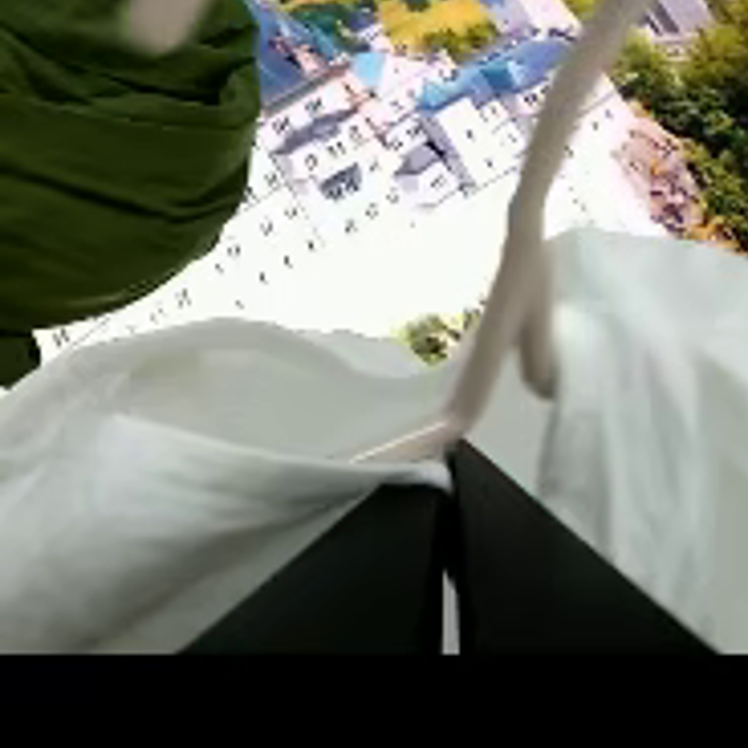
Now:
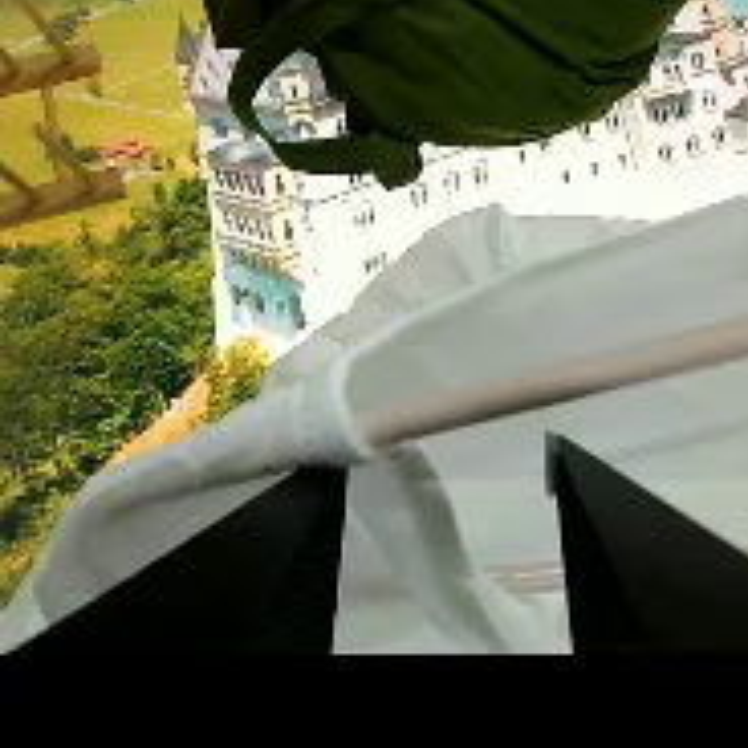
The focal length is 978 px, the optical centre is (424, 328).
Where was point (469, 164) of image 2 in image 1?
[90, 336]
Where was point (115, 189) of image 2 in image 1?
out of view
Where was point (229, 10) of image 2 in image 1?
out of view
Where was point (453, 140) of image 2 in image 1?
[62, 318]
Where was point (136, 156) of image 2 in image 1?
out of view
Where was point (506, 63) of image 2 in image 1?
[85, 229]
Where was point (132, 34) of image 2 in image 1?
out of view
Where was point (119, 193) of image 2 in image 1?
out of view
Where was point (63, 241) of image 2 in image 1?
out of view
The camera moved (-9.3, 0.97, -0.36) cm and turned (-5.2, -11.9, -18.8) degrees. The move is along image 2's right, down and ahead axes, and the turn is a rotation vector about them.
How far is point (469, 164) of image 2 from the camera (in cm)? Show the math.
Match in image 1: (90, 336)
Lens distortion: small
With the camera's turn undone = (90, 336) rotated by (5.2, 11.9, 18.8) degrees = (328, 178)
Shift in x = 328 - 469 = -141 px
Pixels from centre = 328 - 424 = -96 px
Depth = (focal length × move right - pixels from centre × move ahead) / shift = (978 × (-9.3) - (-96) × (-0.36)) / (-141) = (-9095.4 - 34.56) / (-141) = -9129.96 / (-141) = 64.8 cm
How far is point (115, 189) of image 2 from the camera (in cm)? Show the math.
Match in image 1: out of view, so can't triangulate
Depth ≈ 65.4 cm
